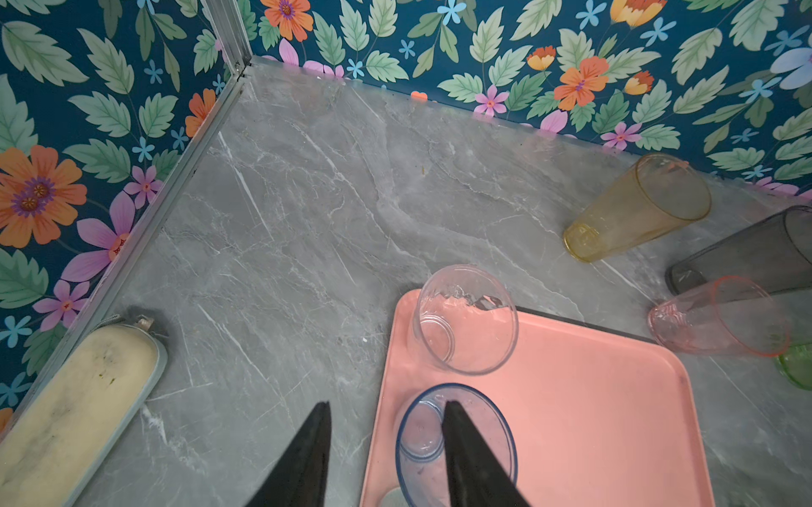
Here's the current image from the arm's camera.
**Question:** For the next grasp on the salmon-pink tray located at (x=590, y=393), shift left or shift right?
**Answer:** right

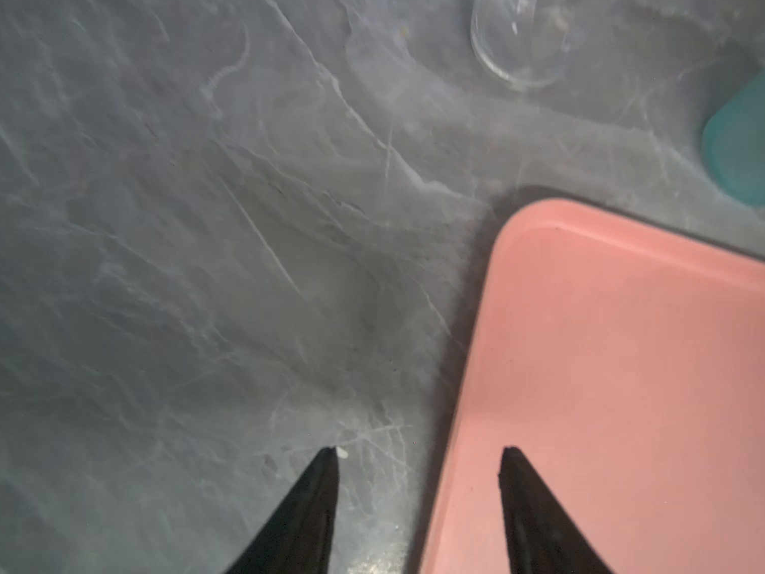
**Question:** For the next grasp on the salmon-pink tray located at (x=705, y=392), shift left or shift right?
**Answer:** right

